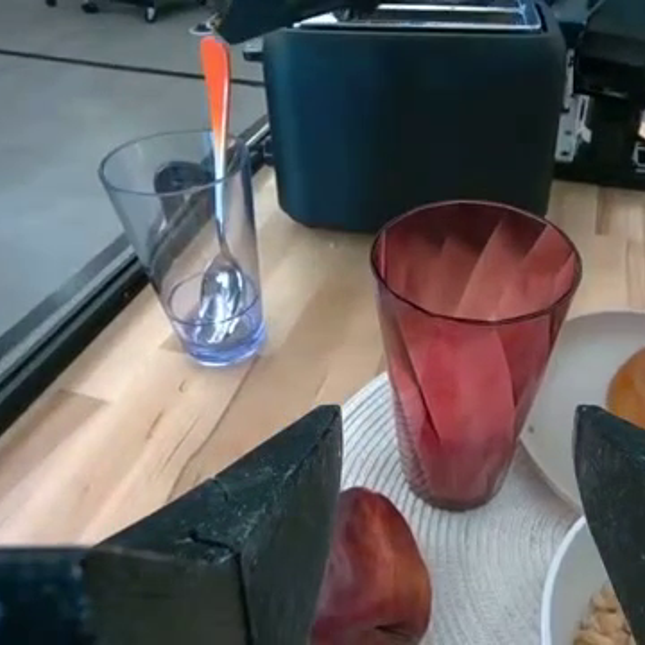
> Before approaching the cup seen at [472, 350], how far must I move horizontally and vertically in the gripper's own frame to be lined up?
Right 0.015 m / down 0.032 m.
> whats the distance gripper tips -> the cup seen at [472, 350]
Around 0.123 m.
